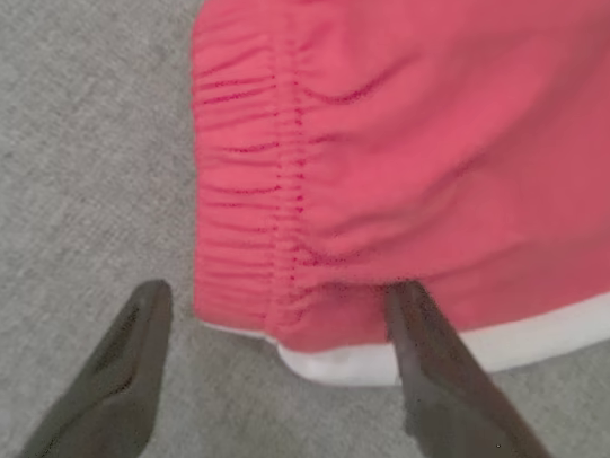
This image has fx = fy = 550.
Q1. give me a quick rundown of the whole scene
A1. A pinkish-red piece of fabric with a gathered elastic edge and white trim lies on a grey textured surface. Two dark gripper fingers reach in from the bottom of the view, one to the left of the fabric and one over its lower edge.

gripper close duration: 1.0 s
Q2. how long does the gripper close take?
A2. 1.0 s

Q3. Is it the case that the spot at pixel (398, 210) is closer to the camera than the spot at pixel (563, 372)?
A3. yes

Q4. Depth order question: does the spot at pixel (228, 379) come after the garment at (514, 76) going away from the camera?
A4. yes

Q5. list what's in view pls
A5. A pinkish-red garment with white trim, a grey textured surface and two dark gripper fingers.

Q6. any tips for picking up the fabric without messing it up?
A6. Pinch it gently and lift slowly.

